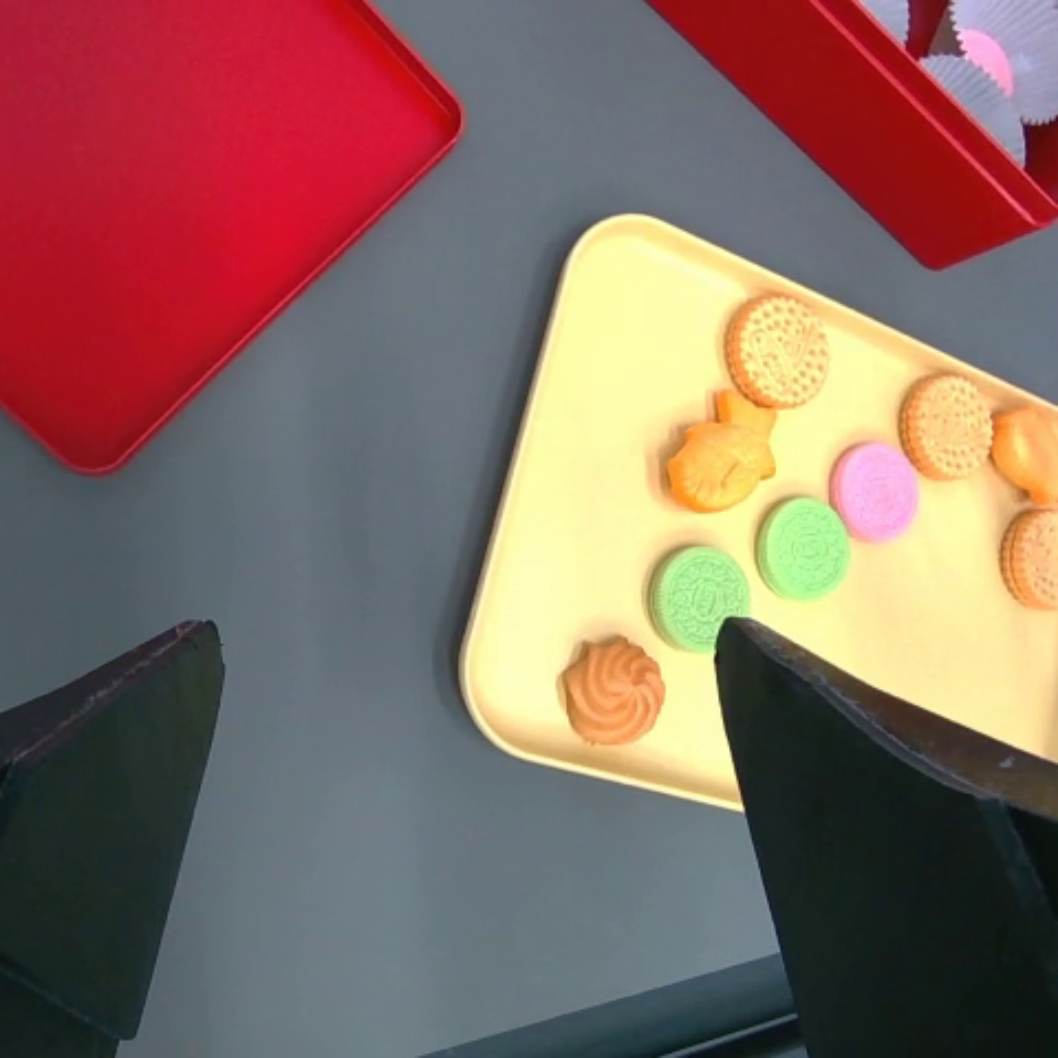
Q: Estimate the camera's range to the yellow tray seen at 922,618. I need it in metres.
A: 0.392 metres
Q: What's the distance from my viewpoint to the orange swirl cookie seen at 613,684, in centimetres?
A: 33.1 centimetres
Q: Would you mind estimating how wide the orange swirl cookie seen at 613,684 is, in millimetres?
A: 39 millimetres
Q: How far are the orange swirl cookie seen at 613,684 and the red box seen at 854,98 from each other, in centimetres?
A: 25.8 centimetres
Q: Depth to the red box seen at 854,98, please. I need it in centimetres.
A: 34.9 centimetres
